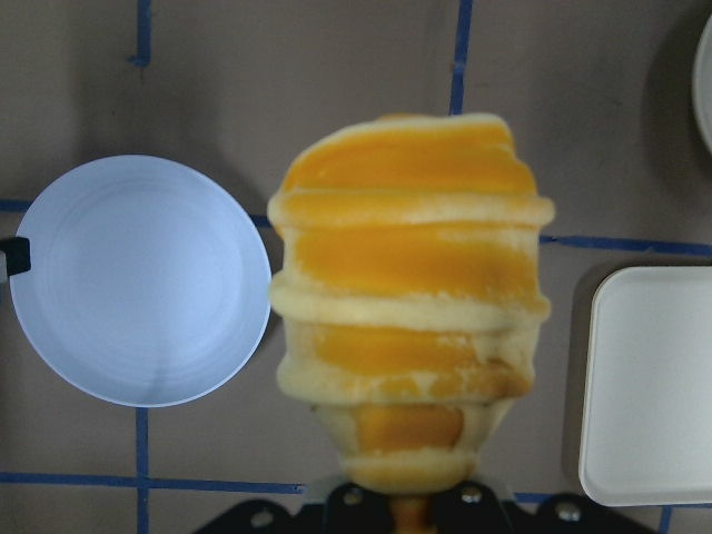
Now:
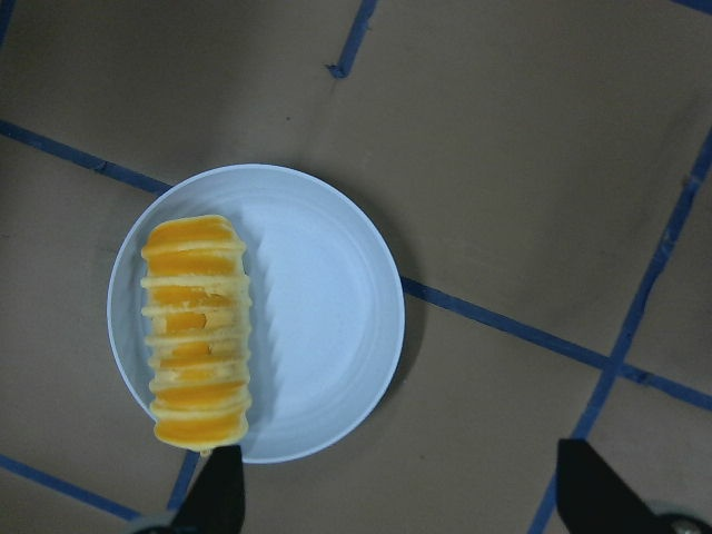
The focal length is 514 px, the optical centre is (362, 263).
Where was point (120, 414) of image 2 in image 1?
[66, 405]
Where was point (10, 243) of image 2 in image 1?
out of view
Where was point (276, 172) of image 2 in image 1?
[115, 163]
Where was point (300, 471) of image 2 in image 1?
[231, 397]
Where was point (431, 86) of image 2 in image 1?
[223, 49]
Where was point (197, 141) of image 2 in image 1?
[41, 157]
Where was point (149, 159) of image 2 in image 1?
[5, 185]
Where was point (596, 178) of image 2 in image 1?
[382, 87]
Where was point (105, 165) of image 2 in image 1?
out of view
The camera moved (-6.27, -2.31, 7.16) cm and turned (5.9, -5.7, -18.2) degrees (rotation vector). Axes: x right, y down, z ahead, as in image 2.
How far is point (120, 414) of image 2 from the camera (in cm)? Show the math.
In image 1: (66, 405)
Lens distortion: small
With the camera's turn undone = (66, 405) rotated by (-5.9, 5.7, 18.2) degrees = (88, 363)
Shift in y = 363 - 414 = -51 px
Pixels from centre = 363 - 263 = 100 px
Depth = (focal length × move down - pixels from centre × move ahead) / shift = (514 × (-2.31) - 100 × 7.16) / (-51) = (-1187.34 - 716) / (-51) = -1903.34 / (-51) = 37.3 cm
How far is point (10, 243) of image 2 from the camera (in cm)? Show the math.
In image 1: out of view, so can't triangulate
Depth ≈ 37.3 cm
